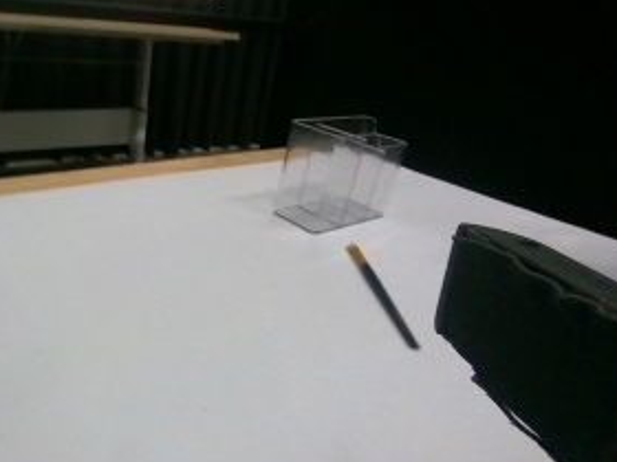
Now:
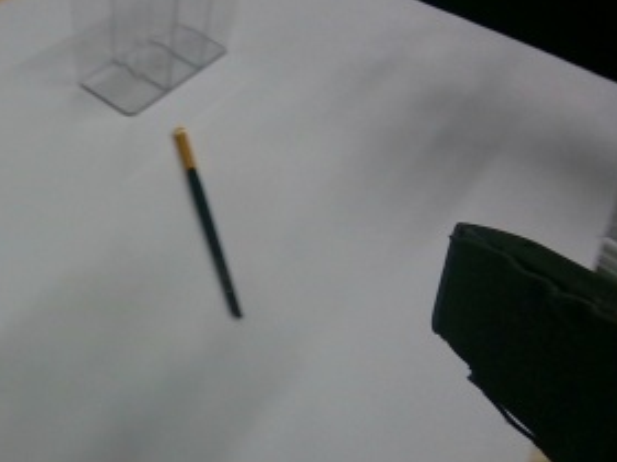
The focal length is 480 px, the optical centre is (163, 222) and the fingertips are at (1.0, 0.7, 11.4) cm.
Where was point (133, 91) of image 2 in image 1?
[315, 221]
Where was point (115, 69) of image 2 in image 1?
[301, 210]
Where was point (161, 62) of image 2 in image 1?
[336, 213]
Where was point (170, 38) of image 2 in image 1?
[344, 204]
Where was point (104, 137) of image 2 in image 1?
[292, 242]
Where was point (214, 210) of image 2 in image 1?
[387, 287]
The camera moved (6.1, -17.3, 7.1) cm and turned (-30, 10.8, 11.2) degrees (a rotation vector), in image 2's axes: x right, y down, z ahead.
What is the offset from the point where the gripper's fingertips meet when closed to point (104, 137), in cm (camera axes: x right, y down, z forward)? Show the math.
Same point in image 1: (292, 242)
Lens distortion: small
With the camera's turn undone = (292, 242) rotated by (30, -10.8, -11.2) degrees = (183, -45)
Parallax in y = -45 - 137 = -182 px
Pixels from centre = -45 - 222 = -267 px
Depth = (focal length * move down - pixels from centre * move ahead) / parallax = (480 * (-17.3) - (-267) * 7.1) / (-182) = (-8304 - (-1895.7)) / (-182) = -6408.3 / (-182) = 35.2 cm
Right of the camera = (x - centre x) * depth / focal length = (104 - 163) * 35.2 / 480 = -4.3 cm
Down from the camera = (y - centre y) * depth / focal length = (137 - 222) * 35.2 / 480 = -6.2 cm
Offset = (right, down, depth) - fingertips = (-4.3, -6.2, 35.2) - (1.0, 0.7, 11.4) = (-5.3, -6.9, 23.8) cm
Is that point where the fingertips would close? no
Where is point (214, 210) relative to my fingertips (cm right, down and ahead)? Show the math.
Same point in image 1: (387, 287)
Lens distortion: small
With the camera's turn undone = (387, 287) rotated by (30, -10.8, -11.2) degrees = (281, -8)
Parallax in y = -8 - 210 = -218 px
Pixels from centre = -8 - 222 = -230 px
Depth = (focal length * move down - pixels from centre * move ahead) / parallax = (480 * (-17.3) - (-230) * 7.1) / (-218) = (-8304 - (-1633)) / (-218) = -6671 / (-218) = 30.6 cm
Right of the camera = (x - centre x) * depth / focal length = (214 - 163) * 30.6 / 480 = 3.3 cm
Down from the camera = (y - centre y) * depth / focal length = (210 - 222) * 30.6 / 480 = -0.8 cm
Offset = (right, down, depth) - fingertips = (3.3, -0.8, 30.6) - (1.0, 0.7, 11.4) = (2.3, -1.5, 19.2) cm
Is that point where the fingertips would close? no
